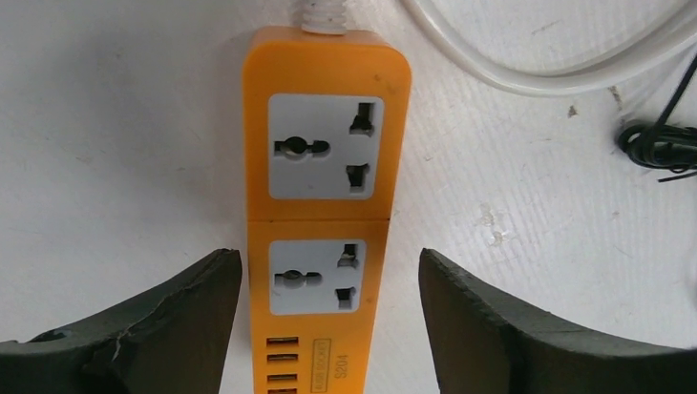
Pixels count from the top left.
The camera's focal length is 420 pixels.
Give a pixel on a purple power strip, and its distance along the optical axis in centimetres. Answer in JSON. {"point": null, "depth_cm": null}
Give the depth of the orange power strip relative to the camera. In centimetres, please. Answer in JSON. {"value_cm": 13.5}
